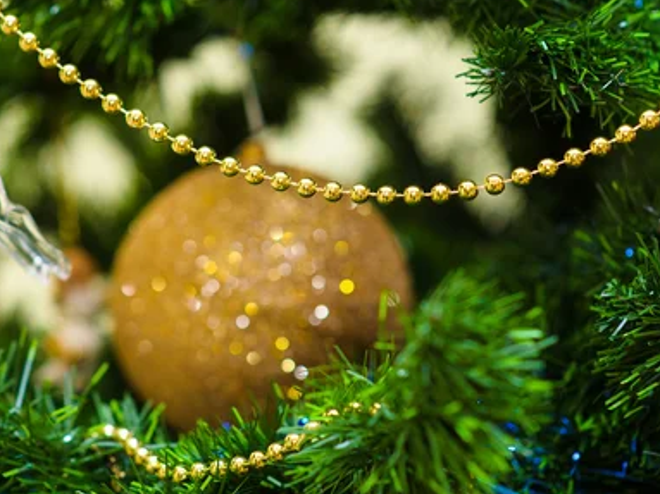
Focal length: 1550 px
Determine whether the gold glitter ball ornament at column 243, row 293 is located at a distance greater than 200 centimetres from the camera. no
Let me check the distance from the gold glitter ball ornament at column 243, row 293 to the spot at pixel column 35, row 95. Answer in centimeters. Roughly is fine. It comes to 21 centimetres.
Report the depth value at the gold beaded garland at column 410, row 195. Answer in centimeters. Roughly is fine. Roughly 58 centimetres.
